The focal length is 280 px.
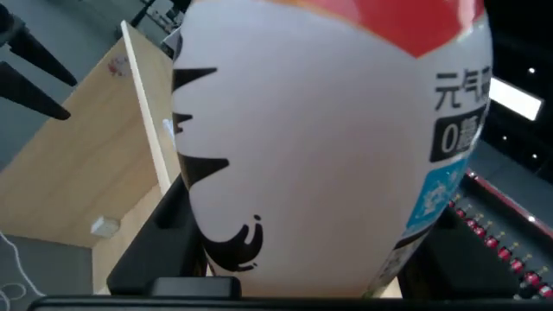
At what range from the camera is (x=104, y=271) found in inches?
43.50

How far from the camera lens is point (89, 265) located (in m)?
1.23

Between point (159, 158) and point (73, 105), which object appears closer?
point (159, 158)

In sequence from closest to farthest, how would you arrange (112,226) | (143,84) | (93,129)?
1. (143,84)
2. (93,129)
3. (112,226)

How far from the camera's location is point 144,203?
47.63 inches

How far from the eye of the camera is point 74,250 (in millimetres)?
1237

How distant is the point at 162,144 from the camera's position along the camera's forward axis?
458 mm

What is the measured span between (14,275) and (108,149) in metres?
0.54

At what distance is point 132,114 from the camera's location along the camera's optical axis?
1.02 metres

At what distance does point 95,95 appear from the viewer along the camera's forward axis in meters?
0.94

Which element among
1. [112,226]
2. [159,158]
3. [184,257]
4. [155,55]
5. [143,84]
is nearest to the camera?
[184,257]

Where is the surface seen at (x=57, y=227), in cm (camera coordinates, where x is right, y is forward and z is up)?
(-88.5, 115.8, -28.3)

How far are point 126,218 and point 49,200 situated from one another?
0.931 feet

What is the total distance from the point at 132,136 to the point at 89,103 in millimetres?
184

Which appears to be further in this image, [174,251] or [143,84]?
[143,84]

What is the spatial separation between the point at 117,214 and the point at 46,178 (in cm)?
31.1

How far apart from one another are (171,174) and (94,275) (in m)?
1.10

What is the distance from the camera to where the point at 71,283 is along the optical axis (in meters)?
1.12

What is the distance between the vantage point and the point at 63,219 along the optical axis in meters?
1.15

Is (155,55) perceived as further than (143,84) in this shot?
Yes

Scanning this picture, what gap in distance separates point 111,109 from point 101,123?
2.60 inches

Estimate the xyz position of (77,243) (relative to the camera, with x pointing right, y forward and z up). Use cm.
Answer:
(-86.0, 124.0, -37.2)

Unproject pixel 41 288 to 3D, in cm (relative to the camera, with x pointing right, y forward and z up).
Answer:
(-84.8, 103.5, -47.2)
